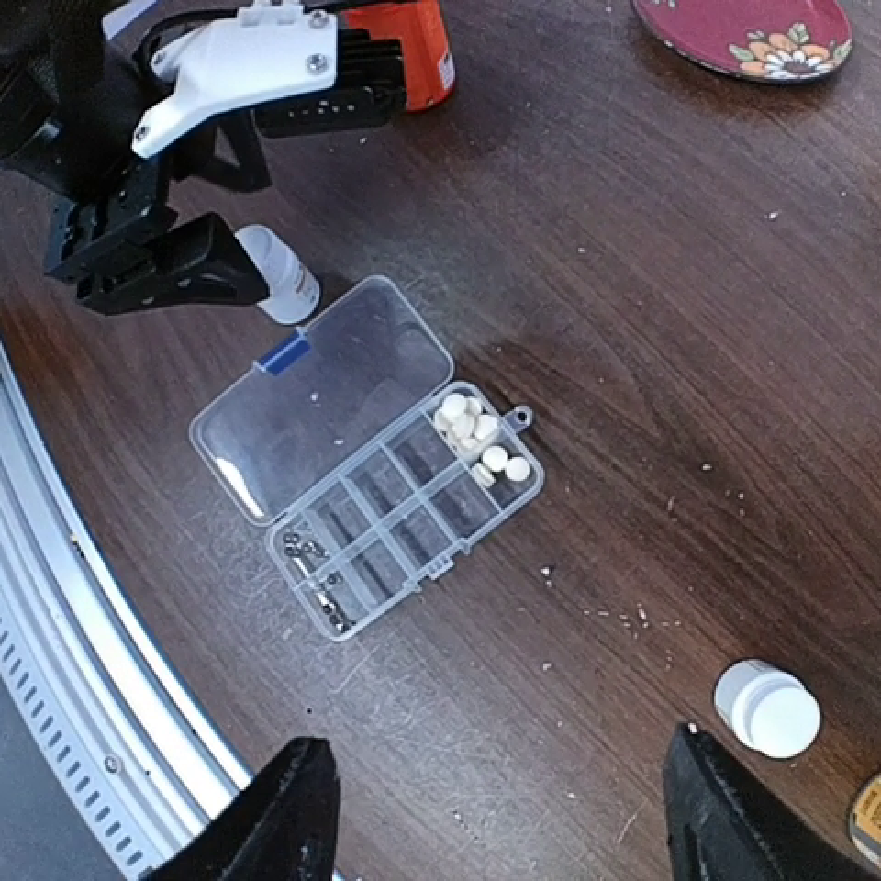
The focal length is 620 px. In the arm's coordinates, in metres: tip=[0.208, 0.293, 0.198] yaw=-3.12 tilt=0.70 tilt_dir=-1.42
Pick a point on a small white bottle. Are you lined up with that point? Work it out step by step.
Small white bottle: at (768, 707)
Spot straight below the gripper: (547, 668)
Gap right in the picture ≈ 0.086 m
Gap up in the picture ≈ -0.016 m
Picture right, in the arm's axes = (cos(yaw), sin(yaw)) = (cos(-3.12), sin(-3.12)) = (-1.000, -0.022)
Picture up, in the arm's axes = (-sin(yaw), cos(yaw)) = (0.022, -1.000)
Move = gap right · picture right + gap up · picture up = 0.086 · (-1.000, -0.022) + (-0.016) · (0.022, -1.000) = (-0.086, 0.014) m
New position = tip + move = (0.208, 0.293) + (-0.086, 0.014) = (0.122, 0.307) m
Distance to move = √((-0.086)² + 0.014²) = 0.087 m
Lined up (within 0.02 m)? 0.087 ≥ 0.02, so no
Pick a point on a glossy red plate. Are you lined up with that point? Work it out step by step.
Glossy red plate: at (768, 41)
Spot straight below the gripper: (547, 668)
Gap right in the picture ≈ 0.174 m
Gap up in the picture ≈ 0.372 m
Picture right, in the arm's axes = (cos(yaw), sin(yaw)) = (cos(-3.12), sin(-3.12)) = (-1.000, -0.022)
Picture up, in the arm's axes = (-sin(yaw), cos(yaw)) = (0.022, -1.000)
Move = gap right · picture right + gap up · picture up = 0.174 · (-1.000, -0.022) + 0.372 · (0.022, -1.000) = (-0.166, -0.376) m
New position = tip + move = (0.208, 0.293) + (-0.166, -0.376) = (0.042, -0.083) m
Distance to move = √((-0.166)² + (-0.376)²) = 0.411 m
Lined up (within 0.02 m)? 0.411 ≥ 0.02, so no
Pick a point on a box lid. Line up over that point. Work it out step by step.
Box lid: at (364, 362)
Spot straight below the gripper: (547, 668)
Gap right in the picture ≈ -0.089 m
Gap up in the picture ≈ 0.154 m
Picture right, in the arm's axes = (cos(yaw), sin(yaw)) = (cos(-3.12), sin(-3.12)) = (-1.000, -0.022)
Picture up, in the arm's axes = (-sin(yaw), cos(yaw)) = (0.022, -1.000)
Move = gap right · picture right + gap up · picture up = -0.089 · (-1.000, -0.022) + 0.154 · (0.022, -1.000) = (0.092, -0.152) m
New position = tip + move = (0.208, 0.293) + (0.092, -0.152) = (0.300, 0.141) m
Distance to move = √(0.092² + (-0.152)²) = 0.178 m
Lined up to begin with (within 0.02 m)? 0.178 ≥ 0.02, so no
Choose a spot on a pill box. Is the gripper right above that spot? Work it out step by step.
Pill box: at (323, 445)
Spot straight below the gripper: (547, 668)
Gap right in the picture ≈ -0.109 m
Gap up in the picture ≈ 0.111 m
Picture right, in the arm's axes = (cos(yaw), sin(yaw)) = (cos(-3.12), sin(-3.12)) = (-1.000, -0.022)
Picture up, in the arm's axes = (-sin(yaw), cos(yaw)) = (0.022, -1.000)
Move = gap right · picture right + gap up · picture up = -0.109 · (-1.000, -0.022) + 0.111 · (0.022, -1.000) = (0.111, -0.109) m
New position = tip + move = (0.208, 0.293) + (0.111, -0.109) = (0.319, 0.184) m
Distance to move = √(0.111² + (-0.109)²) = 0.156 m
Lined up (within 0.02 m)? 0.156 ≥ 0.02, so no
